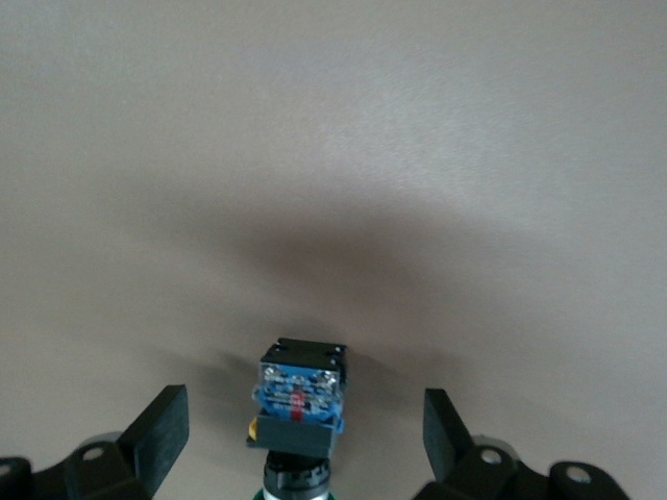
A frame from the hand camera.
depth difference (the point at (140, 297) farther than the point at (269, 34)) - 25 mm
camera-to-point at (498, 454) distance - 103 mm
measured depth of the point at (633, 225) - 163 mm
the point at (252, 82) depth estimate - 171 mm
